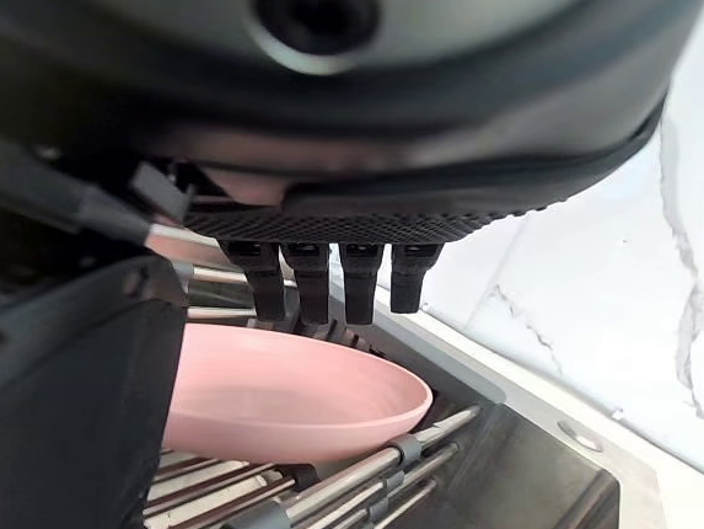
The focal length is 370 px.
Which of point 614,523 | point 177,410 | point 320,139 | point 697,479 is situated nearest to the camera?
point 320,139

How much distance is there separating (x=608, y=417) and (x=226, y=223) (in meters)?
0.434

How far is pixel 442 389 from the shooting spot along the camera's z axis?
292 mm

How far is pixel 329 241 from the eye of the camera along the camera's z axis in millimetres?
89

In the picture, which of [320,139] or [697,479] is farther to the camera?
[697,479]

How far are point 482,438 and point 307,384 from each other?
137 mm

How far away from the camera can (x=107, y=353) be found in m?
0.063

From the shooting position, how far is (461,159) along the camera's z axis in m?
0.059

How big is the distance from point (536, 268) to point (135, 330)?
1.392ft

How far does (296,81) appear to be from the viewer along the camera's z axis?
0.050 m

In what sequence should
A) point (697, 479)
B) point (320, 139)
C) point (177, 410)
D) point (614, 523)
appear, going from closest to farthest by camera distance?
point (320, 139), point (177, 410), point (614, 523), point (697, 479)

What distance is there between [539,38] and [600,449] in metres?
0.309

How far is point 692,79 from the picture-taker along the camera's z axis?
1.123ft

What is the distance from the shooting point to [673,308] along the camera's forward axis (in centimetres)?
33.8

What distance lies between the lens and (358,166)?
6.1cm

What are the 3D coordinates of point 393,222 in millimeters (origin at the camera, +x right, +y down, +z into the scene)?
(9, -9, 80)

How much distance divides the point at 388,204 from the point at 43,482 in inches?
2.79

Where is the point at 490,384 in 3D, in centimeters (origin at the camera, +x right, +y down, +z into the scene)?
(11.3, 9.9, 29.8)

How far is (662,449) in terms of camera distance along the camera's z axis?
336 mm

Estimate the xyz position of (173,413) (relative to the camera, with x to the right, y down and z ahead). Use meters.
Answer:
(-0.068, 0.057, 0.140)

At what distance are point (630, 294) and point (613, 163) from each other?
37.3cm

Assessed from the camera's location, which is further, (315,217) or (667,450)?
(667,450)

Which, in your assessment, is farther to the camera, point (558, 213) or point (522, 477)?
point (558, 213)
